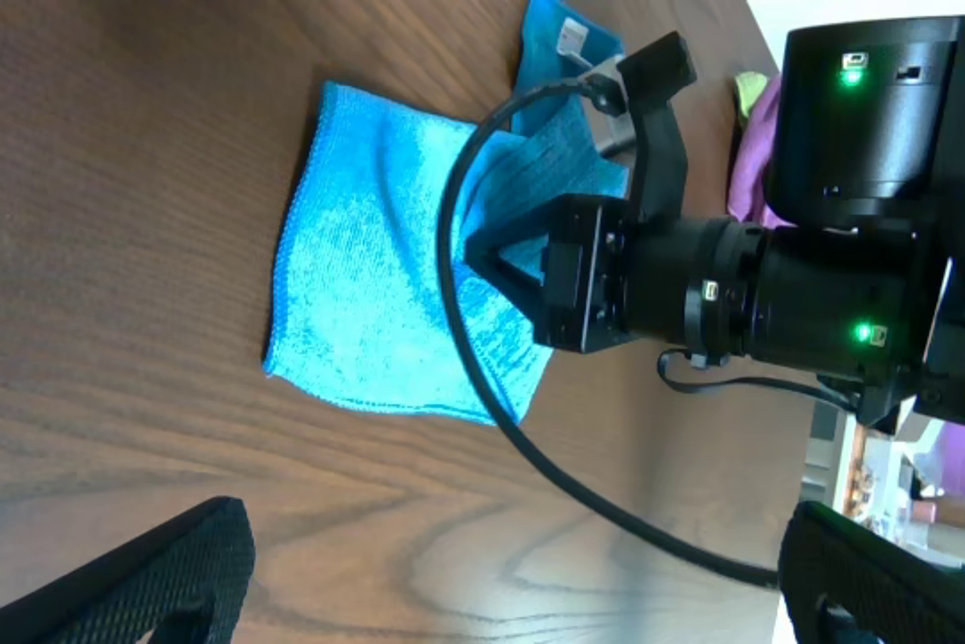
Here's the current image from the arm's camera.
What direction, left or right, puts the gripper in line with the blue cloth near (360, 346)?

Left

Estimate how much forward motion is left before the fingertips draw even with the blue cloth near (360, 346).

17.5 cm

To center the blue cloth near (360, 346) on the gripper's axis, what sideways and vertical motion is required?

Left 7.2 cm; down 6.1 cm

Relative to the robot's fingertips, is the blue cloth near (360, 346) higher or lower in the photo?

Higher

